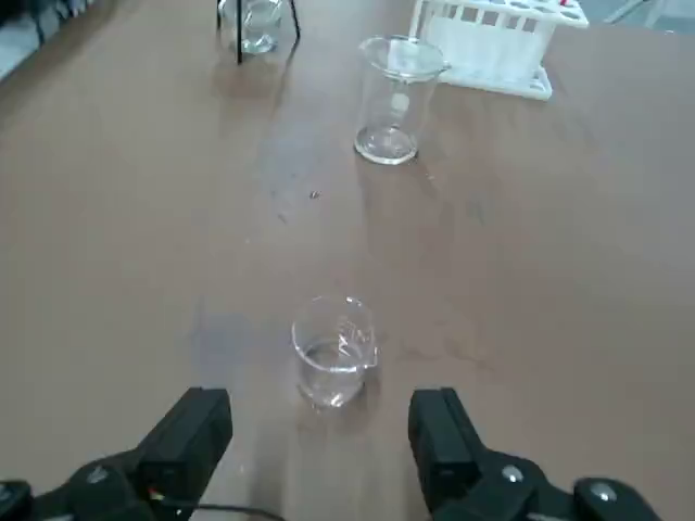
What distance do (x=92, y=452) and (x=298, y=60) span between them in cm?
49.5

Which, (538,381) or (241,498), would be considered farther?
(538,381)

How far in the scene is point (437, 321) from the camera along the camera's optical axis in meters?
0.315

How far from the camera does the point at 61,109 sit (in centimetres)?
43.2

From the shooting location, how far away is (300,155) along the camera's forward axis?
16.65 inches

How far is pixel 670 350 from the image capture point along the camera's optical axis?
0.320 meters

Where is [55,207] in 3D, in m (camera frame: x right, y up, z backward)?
(-0.246, 0.048, -0.347)

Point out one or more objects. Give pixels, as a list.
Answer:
- glass vessel (258,23)

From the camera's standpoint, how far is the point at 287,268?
1.091 feet

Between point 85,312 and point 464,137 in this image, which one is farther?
point 464,137

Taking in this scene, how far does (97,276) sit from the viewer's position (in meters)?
0.310

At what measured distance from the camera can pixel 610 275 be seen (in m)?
0.363

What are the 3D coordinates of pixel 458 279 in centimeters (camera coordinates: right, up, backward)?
(8.8, -1.2, -34.3)

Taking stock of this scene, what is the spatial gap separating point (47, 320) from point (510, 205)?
39.5cm

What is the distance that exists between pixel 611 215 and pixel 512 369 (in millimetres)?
224

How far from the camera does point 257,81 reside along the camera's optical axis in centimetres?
50.4

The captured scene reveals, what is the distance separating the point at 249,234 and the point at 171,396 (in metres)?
0.142

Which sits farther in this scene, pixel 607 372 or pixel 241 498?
pixel 607 372
